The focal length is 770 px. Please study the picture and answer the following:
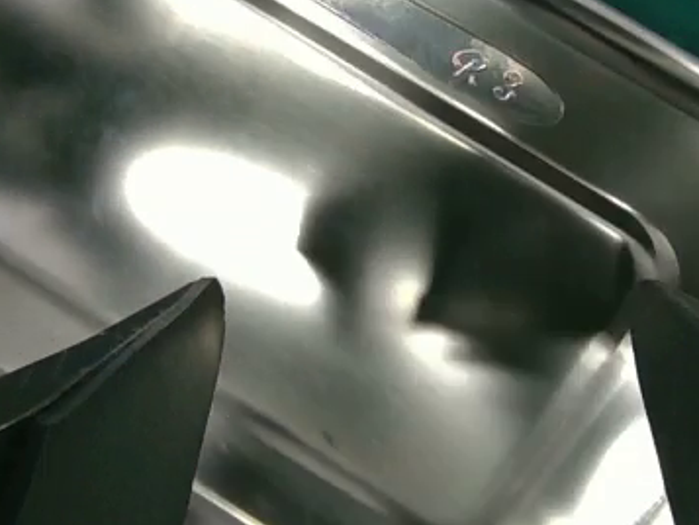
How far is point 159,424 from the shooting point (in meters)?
0.121

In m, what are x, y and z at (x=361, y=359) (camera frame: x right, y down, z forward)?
(0.003, 0.022, 0.180)

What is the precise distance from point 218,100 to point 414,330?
6.6 cm

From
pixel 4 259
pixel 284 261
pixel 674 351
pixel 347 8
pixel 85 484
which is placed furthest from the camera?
pixel 4 259

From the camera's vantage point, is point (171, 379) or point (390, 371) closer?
point (171, 379)

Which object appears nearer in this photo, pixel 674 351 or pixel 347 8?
pixel 674 351

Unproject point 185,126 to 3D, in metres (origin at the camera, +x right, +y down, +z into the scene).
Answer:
(-0.036, -0.030, 0.173)

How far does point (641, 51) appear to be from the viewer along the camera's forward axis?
0.463 ft

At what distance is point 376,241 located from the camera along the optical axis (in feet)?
0.556

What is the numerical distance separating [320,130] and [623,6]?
0.219 ft

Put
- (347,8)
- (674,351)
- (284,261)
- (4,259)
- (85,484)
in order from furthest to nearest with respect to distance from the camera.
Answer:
(4,259)
(284,261)
(347,8)
(674,351)
(85,484)

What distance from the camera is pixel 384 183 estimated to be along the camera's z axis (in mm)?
165

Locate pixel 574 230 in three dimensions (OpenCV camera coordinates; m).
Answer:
(0.047, -0.007, 0.156)

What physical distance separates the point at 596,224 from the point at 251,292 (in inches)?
3.12

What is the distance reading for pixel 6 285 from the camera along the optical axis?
0.660ft

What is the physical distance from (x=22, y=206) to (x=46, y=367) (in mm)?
99

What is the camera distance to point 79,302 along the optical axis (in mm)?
197

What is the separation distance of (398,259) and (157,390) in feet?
0.215

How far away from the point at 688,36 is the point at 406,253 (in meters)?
0.073

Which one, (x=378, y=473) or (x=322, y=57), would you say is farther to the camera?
(x=378, y=473)

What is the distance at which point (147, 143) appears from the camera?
0.178m

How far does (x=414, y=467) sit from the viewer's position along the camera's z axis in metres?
0.185

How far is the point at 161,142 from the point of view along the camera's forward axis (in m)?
0.176
